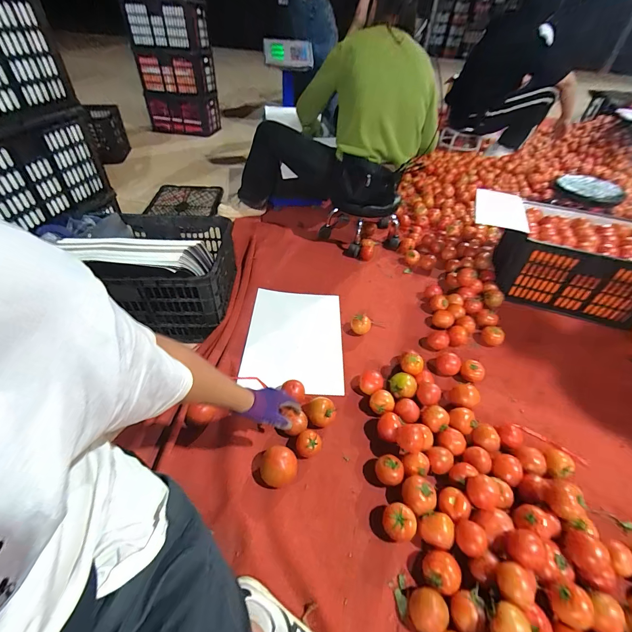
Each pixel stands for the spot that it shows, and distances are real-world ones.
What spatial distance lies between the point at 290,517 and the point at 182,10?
2.58 meters

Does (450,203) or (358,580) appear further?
(450,203)

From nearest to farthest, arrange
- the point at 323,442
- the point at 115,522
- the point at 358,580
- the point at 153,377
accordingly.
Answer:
the point at 153,377, the point at 115,522, the point at 358,580, the point at 323,442

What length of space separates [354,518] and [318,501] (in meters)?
0.08

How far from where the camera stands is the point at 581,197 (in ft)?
5.19

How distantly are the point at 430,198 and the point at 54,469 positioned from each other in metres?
1.93

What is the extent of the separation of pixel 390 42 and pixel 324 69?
0.797 ft

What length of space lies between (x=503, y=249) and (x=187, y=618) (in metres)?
1.27

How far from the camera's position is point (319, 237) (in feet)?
4.81

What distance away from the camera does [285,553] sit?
0.62 m

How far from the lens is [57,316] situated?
6.68 inches

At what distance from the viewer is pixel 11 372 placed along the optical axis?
0.494ft

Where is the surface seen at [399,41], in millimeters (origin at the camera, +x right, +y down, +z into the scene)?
(277, -908, 1055)

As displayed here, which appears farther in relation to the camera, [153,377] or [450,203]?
[450,203]

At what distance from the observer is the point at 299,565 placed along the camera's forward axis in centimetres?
61.1

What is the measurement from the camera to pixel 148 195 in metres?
1.71

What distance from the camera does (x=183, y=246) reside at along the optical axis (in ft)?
2.35

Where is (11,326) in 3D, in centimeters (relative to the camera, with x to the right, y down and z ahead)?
(-14.1, 0.5, 14.7)

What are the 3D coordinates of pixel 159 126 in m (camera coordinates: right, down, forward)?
(-1.154, -1.395, 2.354)

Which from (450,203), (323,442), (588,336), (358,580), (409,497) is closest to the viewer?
(358,580)

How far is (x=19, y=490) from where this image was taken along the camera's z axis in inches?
6.31

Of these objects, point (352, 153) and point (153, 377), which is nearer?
point (153, 377)

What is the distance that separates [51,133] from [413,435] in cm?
123.6
